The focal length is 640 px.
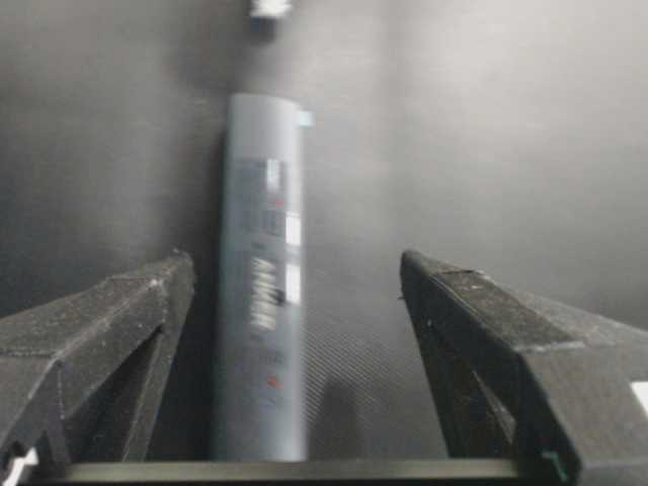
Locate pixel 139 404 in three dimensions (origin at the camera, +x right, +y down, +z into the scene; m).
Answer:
(-0.036, 0.034, 0.132)

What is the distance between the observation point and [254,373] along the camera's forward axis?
19.3 centimetres

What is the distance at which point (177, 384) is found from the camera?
8.07 inches

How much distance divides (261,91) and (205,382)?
4.52 inches

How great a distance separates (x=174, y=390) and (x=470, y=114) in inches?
6.31

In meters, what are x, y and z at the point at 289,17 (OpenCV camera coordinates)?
(-0.010, -0.091, 0.264)

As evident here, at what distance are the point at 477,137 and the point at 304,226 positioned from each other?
0.277ft

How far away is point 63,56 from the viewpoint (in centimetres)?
23.8

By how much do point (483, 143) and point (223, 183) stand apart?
10.8 centimetres

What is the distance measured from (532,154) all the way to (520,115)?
18mm

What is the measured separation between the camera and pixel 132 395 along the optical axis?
134mm

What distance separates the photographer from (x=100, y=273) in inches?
8.36

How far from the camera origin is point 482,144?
26.2 centimetres

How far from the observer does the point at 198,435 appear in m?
0.199

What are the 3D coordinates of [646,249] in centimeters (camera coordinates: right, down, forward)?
(13.3, 0.4, 25.4)

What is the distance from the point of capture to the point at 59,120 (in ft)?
0.758

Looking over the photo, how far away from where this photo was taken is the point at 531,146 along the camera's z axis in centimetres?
26.5
